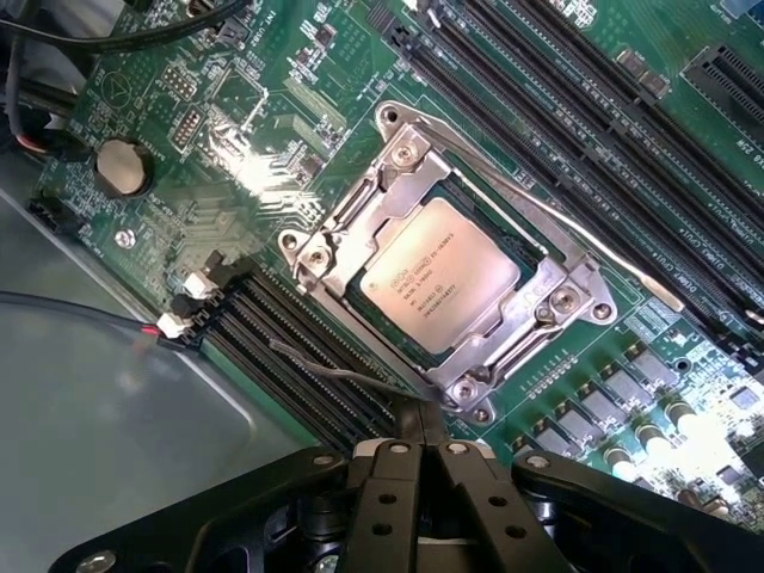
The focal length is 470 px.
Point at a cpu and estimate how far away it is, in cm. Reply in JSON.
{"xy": [438, 276], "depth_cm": 15.8}
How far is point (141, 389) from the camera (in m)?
0.165
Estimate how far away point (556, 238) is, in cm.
15.2
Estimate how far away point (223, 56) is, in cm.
16.2
